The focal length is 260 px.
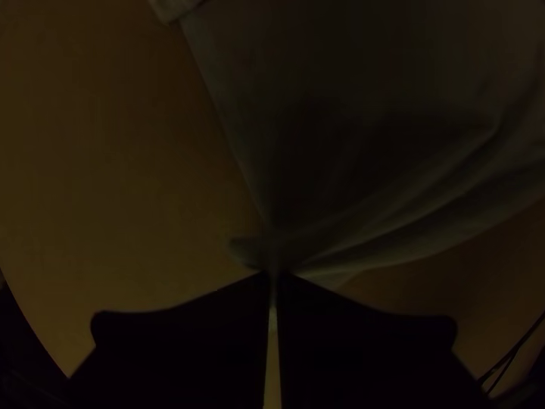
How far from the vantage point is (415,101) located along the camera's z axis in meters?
0.13

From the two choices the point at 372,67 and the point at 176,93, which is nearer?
the point at 372,67

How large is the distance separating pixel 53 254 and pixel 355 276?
0.750 ft

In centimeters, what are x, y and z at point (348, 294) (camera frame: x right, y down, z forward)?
(4.5, 5.4, 14.6)

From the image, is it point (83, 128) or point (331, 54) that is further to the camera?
point (83, 128)

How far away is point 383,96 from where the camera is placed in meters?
0.13

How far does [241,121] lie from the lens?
148 mm

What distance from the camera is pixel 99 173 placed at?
151mm

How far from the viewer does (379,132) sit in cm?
13.0

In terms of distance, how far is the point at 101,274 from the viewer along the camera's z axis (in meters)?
0.16

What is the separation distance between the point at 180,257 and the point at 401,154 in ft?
0.48

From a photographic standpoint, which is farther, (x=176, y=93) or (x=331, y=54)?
(x=176, y=93)

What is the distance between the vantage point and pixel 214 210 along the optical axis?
0.508ft

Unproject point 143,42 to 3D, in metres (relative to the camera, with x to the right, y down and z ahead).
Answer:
(-0.090, -0.114, 0.141)

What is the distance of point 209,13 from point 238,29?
0.086ft

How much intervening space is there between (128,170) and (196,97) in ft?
0.21

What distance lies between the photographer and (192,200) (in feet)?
0.51

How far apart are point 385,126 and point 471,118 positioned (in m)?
0.07

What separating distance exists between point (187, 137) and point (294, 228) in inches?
3.29

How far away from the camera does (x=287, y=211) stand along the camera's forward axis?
138 millimetres

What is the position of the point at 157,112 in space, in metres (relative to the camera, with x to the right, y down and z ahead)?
(-0.072, -0.058, 0.147)
